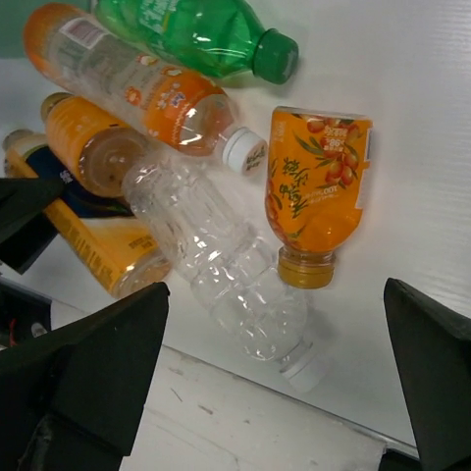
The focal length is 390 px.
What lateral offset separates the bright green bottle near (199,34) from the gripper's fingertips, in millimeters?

51 millimeters to the left

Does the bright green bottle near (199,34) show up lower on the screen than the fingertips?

No

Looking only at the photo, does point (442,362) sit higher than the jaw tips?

No

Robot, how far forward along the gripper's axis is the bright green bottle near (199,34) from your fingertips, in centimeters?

Roughly 17.7 centimeters

